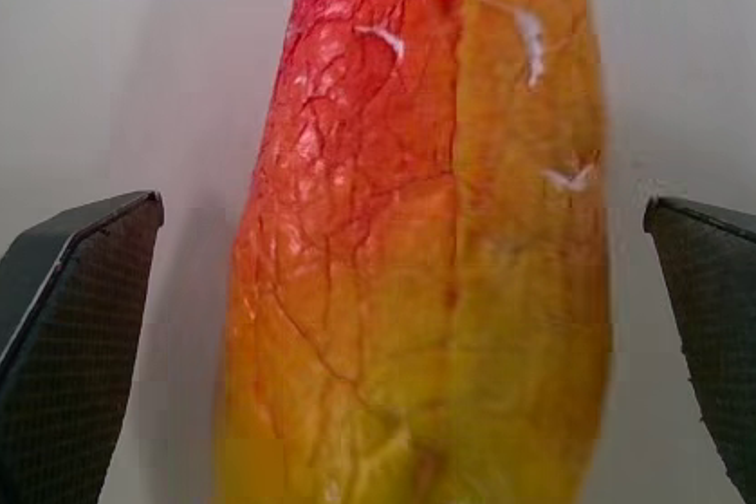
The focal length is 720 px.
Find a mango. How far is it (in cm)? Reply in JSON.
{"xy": [423, 232], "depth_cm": 6.8}
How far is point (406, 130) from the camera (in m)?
0.073
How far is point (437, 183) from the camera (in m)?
0.070
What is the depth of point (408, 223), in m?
0.069
